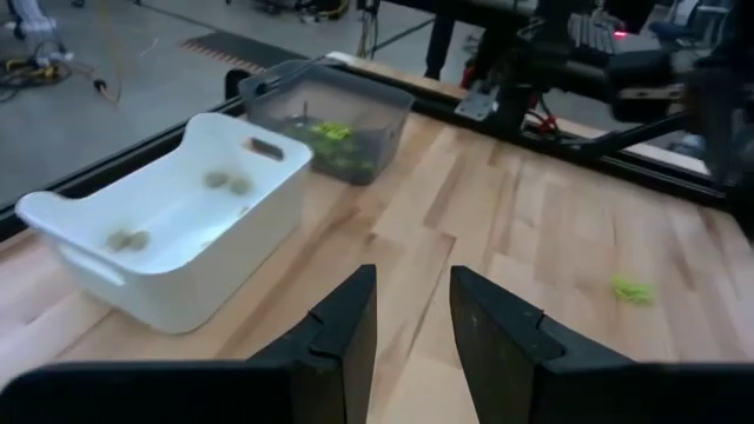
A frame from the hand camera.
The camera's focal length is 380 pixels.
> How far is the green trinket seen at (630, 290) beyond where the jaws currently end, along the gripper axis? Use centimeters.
Close to 25.2 cm.
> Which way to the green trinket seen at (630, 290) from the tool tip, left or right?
Easy: right.
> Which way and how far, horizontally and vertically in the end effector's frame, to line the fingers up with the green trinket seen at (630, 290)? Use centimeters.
Shift 25.3 cm right and 15.5 cm down.
